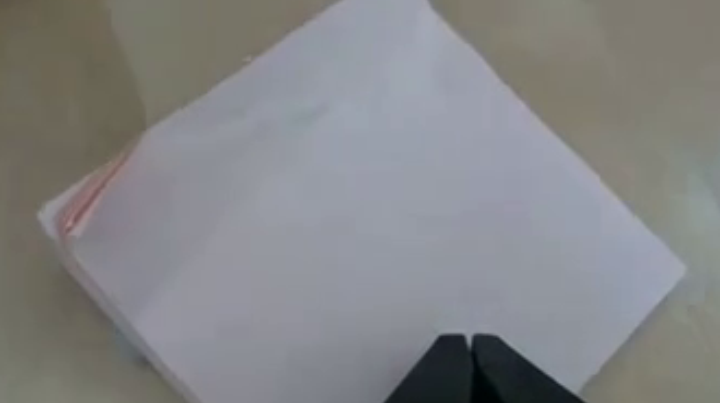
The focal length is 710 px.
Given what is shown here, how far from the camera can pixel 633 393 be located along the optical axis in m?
0.115

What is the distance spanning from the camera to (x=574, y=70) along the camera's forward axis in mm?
145

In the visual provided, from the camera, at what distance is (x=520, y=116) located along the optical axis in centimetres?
13.5

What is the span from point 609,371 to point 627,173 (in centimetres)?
3.9

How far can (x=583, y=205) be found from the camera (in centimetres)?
12.8

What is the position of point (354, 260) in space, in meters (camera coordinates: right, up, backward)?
(-0.001, -0.010, -0.119)

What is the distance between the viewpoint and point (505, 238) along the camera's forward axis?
12.3 cm

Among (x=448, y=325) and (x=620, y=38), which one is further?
(x=620, y=38)

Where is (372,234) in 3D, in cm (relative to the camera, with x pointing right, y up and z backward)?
(0.2, -0.6, -12.1)

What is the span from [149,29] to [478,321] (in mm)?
86

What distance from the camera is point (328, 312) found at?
4.49 inches

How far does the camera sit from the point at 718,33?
0.509 ft

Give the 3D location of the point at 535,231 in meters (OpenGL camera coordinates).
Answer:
(0.031, -0.006, -0.124)

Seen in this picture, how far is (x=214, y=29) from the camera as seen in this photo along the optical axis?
0.476ft

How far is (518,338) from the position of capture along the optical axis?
0.117 m

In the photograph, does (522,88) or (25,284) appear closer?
(25,284)

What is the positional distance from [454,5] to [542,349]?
3.00 inches

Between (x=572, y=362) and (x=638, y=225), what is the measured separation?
0.030 metres

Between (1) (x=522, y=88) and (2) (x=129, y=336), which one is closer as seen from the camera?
(2) (x=129, y=336)

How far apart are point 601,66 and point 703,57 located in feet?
0.082

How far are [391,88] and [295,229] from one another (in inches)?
1.34
